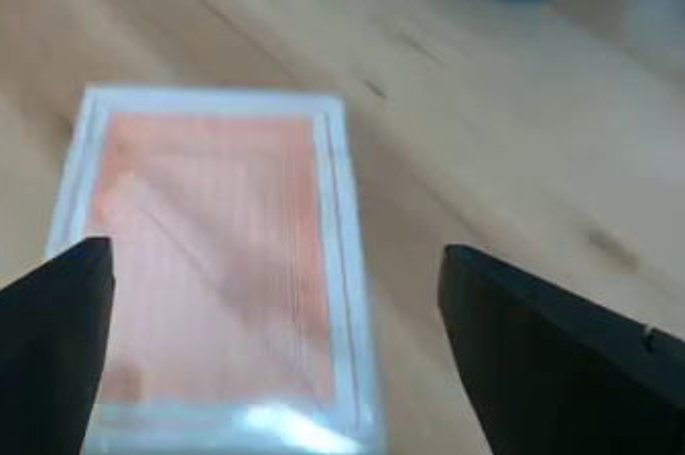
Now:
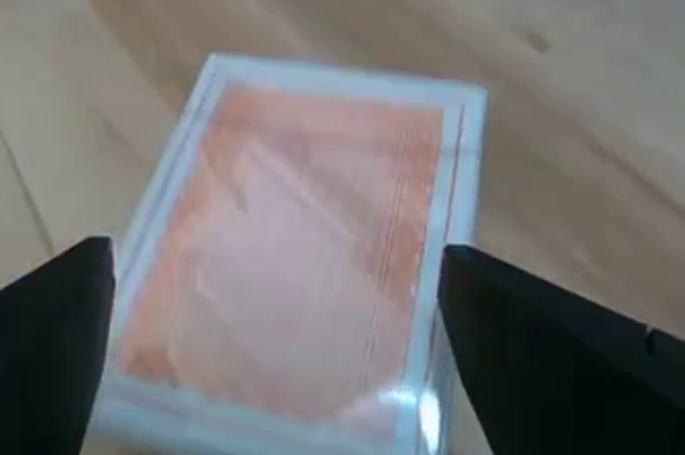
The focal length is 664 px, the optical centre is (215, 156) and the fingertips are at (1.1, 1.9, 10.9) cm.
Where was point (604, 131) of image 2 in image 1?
[432, 171]
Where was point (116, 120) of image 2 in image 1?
out of view
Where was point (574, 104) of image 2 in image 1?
[408, 146]
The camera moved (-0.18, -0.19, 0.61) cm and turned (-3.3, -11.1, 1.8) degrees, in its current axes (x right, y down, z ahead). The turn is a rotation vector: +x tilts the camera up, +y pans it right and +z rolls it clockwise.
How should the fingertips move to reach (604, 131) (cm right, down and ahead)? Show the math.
Same point in image 1: (432, 171)
Lens distortion: small, but there's too little parallax to triangulate reliably
Estimated depth ≈ 15.8 cm
Right of the camera = (x - centre x) * depth / focal length = (604 - 215) * 15.8 / 664 = 9.3 cm
Down from the camera = (y - centre y) * depth / focal length = (131 - 156) * 15.8 / 664 = -0.6 cm
From the fingertips = (right, down, depth) - fingertips = (9.3, -0.6, 15.8) - (1.1, 1.9, 10.9) = (8.2, -2.5, 4.9) cm
Would closing now pinch that exact spot? no
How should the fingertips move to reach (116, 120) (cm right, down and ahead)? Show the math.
Same point in image 1: out of view, so can't triangulate
Estimated depth ≈ 18.4 cm
Right of the camera = (x - centre x) * depth / focal length = (116 - 215) * 18.4 / 664 = -2.7 cm
Down from the camera = (y - centre y) * depth / focal length = (120 - 156) * 18.4 / 664 = -1.0 cm
From the fingertips = (right, down, depth) - fingertips = (-2.7, -1.0, 18.4) - (1.1, 1.9, 10.9) = (-3.8, -2.9, 7.5) cm
Would closing now pinch that exact spot? no
